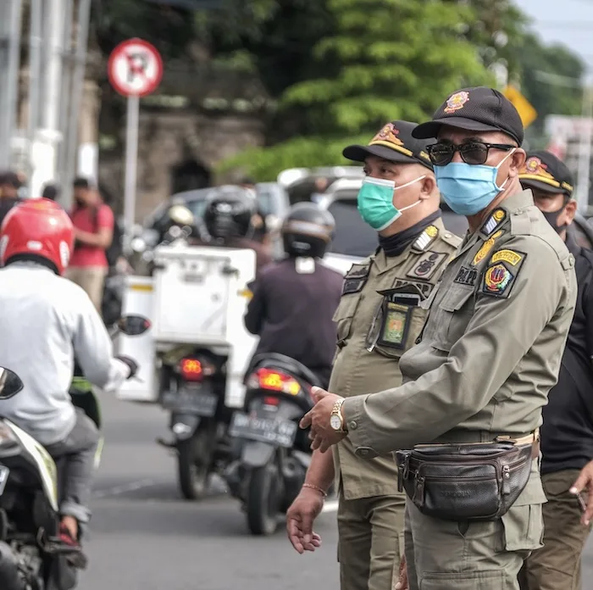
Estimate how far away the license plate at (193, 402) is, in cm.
1915.6
